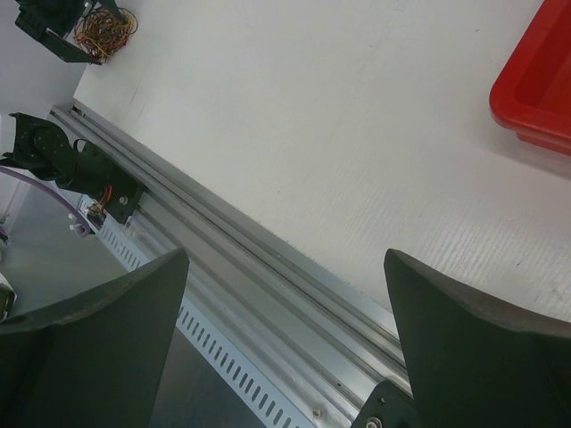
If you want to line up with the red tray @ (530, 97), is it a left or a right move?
right
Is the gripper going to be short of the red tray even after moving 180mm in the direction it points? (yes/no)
no
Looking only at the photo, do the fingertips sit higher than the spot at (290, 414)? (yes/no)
yes
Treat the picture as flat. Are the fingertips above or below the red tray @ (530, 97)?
below
